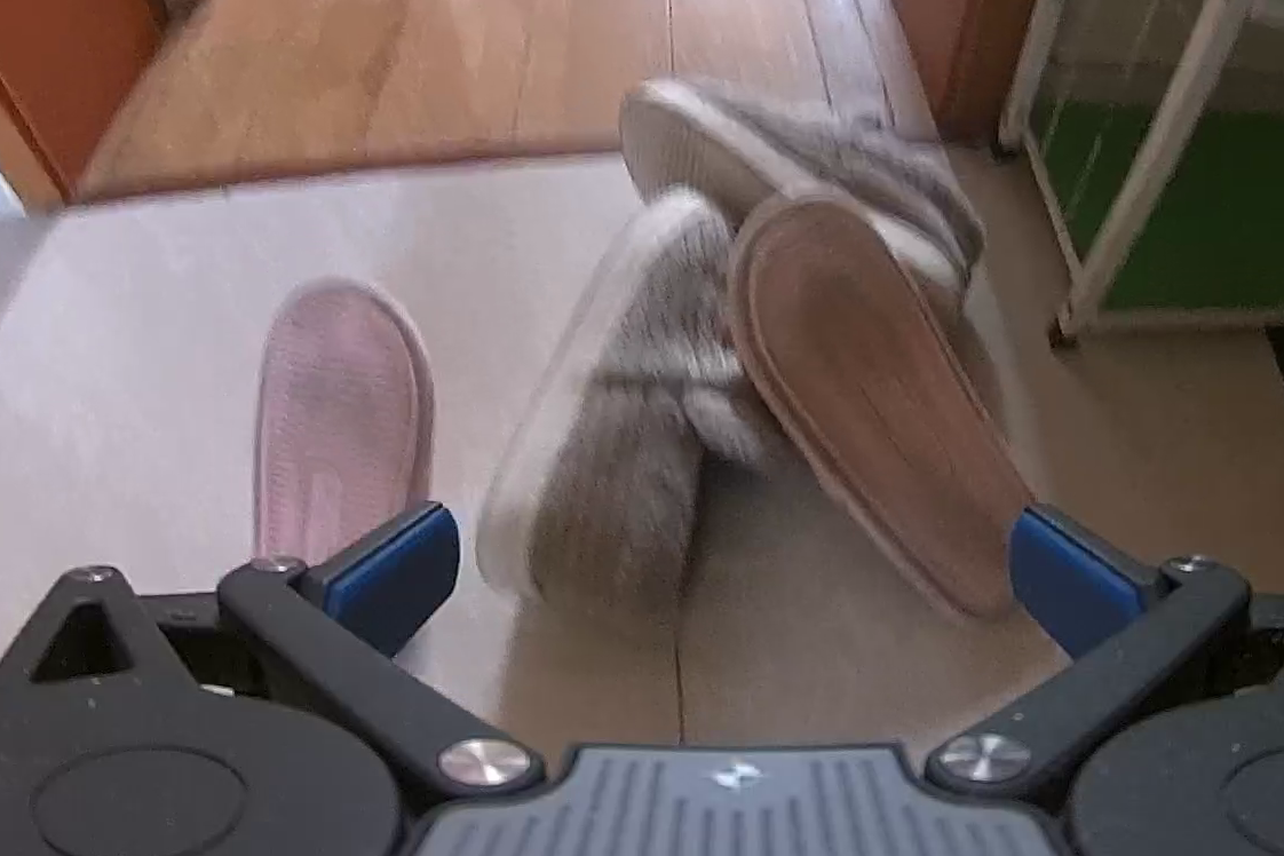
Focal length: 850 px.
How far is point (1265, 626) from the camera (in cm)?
7.9
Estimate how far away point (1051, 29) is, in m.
0.504
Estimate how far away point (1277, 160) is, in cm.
57.5
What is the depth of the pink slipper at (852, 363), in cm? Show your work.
Actual size ≈ 25.7 cm
Edge pixels: (761, 206), (1000, 616)
Size in the image = √((1000 - 761)² + (616 - 206)²) = 475 px
Distance = focal length × actual size / size in the image = 850 × 25.7 / 475 = 46.0 cm
